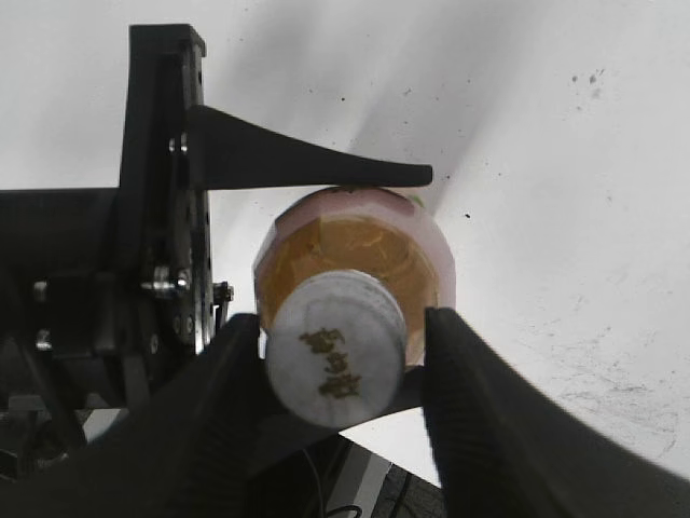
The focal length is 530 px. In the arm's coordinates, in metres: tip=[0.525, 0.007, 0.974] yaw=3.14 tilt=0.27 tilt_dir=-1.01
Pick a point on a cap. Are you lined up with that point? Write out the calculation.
Cap: at (335, 364)
Where the gripper would land: (342, 350)
Offset right in the image ≈ 0.001 m
Offset up in the image ≈ 0.002 m
Image right, in the arm's axes = (cos(yaw), sin(yaw)) = (cos(3.14), sin(3.14)) = (-1.000, 0.002)
Image up, in the arm's axes = (-sin(yaw), cos(yaw)) = (-0.002, -1.000)
Move = offset right · image right + offset up · image up = 0.001 · (-1.000, 0.002) + 0.002 · (-0.002, -1.000) = (-0.001, -0.002) m
New position = tip + move = (0.525, 0.007) + (-0.001, -0.002) = (0.524, 0.005) m
Distance to move = √((-0.001)² + (-0.002)²) = 0.002 m
Lined up (within 0.02 m)? 0.002 < 0.02, so yes
